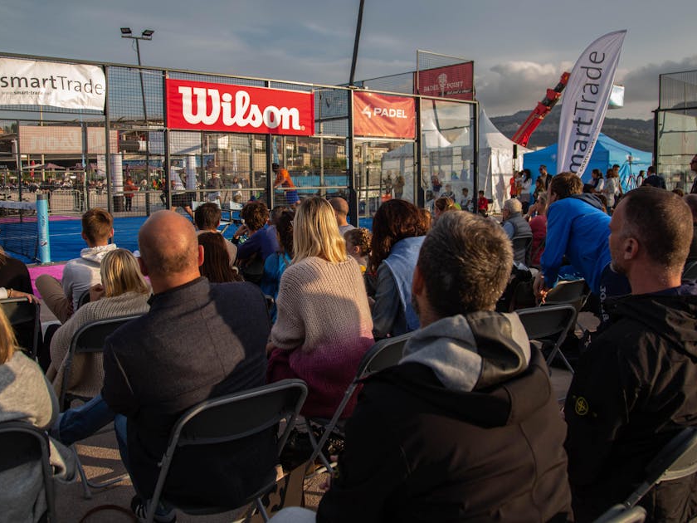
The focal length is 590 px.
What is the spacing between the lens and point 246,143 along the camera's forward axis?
33.0 ft

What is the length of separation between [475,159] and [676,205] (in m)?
12.1

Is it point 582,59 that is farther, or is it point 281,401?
point 582,59

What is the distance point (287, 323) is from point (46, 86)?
6066 millimetres

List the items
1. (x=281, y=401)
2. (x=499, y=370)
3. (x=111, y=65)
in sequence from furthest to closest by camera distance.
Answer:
(x=111, y=65), (x=281, y=401), (x=499, y=370)

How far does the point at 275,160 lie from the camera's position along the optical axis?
10.5m

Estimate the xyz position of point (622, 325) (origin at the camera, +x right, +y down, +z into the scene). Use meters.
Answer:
(0.92, 0.22, 1.99)

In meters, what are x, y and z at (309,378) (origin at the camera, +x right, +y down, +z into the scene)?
(-0.20, 0.59, 2.96)

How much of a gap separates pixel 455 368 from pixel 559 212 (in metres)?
4.15

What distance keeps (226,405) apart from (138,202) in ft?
37.6

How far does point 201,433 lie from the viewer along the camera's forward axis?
214 cm

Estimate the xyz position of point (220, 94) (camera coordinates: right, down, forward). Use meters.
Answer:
(-1.92, -2.51, 8.76)

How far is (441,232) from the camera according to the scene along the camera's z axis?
4.99 feet

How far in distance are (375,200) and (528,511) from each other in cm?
1449

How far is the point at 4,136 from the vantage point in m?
13.8

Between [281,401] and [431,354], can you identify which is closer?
[431,354]

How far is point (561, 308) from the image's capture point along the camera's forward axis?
3.73m

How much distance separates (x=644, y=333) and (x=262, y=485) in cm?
156

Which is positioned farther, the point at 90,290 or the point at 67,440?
the point at 90,290

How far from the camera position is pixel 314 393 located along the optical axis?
2.97 meters

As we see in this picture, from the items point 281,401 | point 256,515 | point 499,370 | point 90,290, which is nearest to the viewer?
point 499,370

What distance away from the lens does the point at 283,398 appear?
2.33m

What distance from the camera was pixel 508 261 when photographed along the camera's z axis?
1.55 metres
